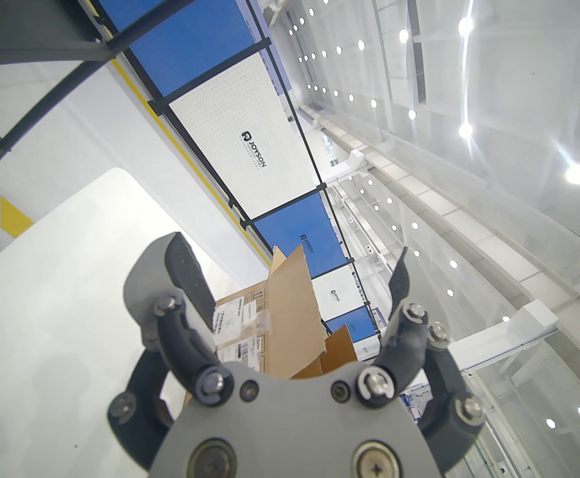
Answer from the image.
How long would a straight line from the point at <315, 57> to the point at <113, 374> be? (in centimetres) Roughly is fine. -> roughly 1637 centimetres
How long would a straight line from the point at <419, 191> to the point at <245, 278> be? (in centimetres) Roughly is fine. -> roughly 942 centimetres
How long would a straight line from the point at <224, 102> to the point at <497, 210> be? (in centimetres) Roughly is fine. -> roughly 904 centimetres
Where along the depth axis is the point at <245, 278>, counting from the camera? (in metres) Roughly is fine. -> 2.29 metres, roughly.
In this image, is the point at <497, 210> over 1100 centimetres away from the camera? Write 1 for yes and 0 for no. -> 0
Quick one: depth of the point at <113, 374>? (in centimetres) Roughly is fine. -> I'd say 27 centimetres.
